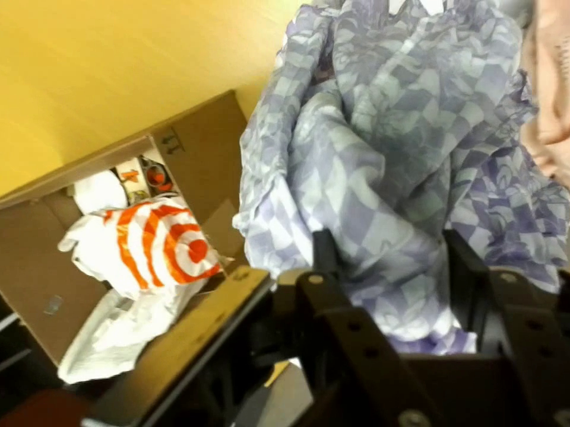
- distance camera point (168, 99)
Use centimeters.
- 81.7 cm
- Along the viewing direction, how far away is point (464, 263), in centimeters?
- 13.8 cm
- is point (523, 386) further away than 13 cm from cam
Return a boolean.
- false
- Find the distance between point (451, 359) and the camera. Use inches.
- 3.7 in
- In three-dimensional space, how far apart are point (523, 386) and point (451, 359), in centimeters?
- 2.0 cm
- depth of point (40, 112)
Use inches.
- 36.7 in
